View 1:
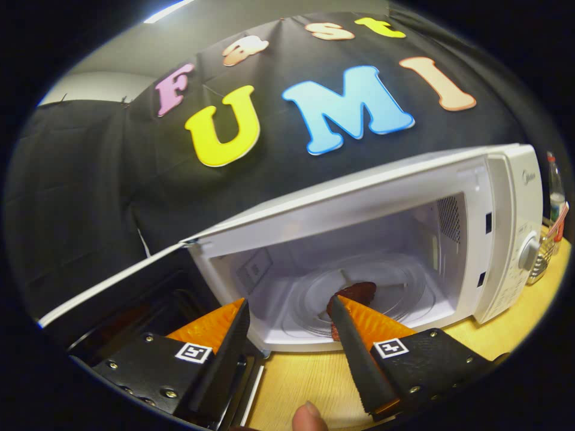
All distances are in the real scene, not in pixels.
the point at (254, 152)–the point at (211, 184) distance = 191 mm.
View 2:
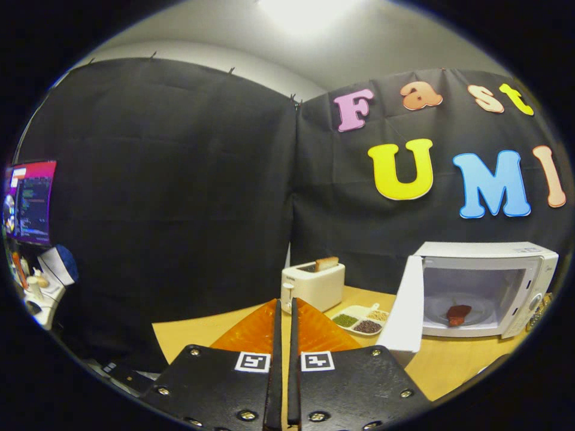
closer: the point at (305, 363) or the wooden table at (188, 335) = The point at (305, 363).
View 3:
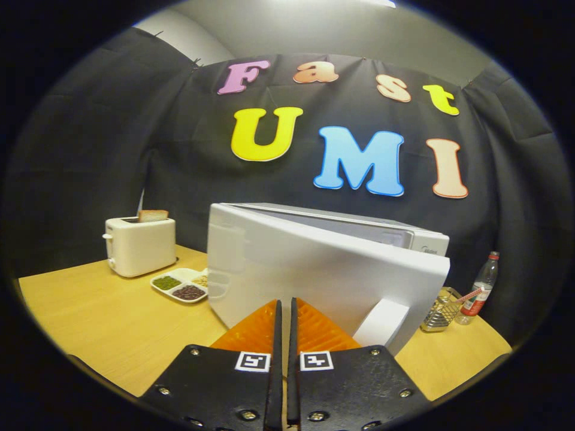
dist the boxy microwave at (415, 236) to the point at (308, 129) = 663 mm.
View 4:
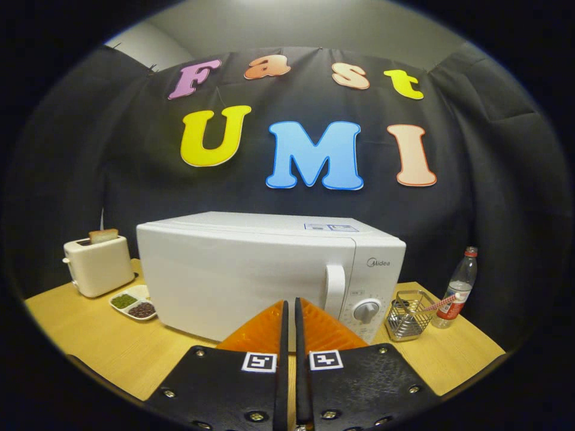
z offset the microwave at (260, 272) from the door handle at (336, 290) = 34 mm.
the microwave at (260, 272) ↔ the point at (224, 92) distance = 899 mm.
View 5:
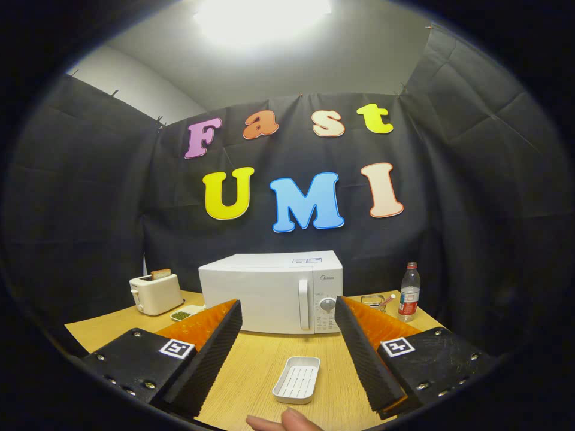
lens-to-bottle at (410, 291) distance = 431 mm.
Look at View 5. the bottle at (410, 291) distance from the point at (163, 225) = 1248 mm.
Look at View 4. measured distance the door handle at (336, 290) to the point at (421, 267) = 554 mm.
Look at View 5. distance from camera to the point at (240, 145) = 1063 mm.
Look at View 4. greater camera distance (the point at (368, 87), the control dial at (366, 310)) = The point at (368, 87).
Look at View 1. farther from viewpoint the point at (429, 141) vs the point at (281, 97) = The point at (281, 97).
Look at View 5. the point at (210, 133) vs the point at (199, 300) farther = The point at (210, 133).
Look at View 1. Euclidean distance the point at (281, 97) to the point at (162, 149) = 540 mm.
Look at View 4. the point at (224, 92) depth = 691 mm.
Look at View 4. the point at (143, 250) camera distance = 245 mm.
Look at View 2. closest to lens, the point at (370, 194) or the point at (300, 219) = The point at (370, 194).
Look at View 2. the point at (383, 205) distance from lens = 769 mm.
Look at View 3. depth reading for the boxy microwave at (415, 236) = 232 mm.
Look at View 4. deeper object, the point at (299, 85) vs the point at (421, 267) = The point at (299, 85).
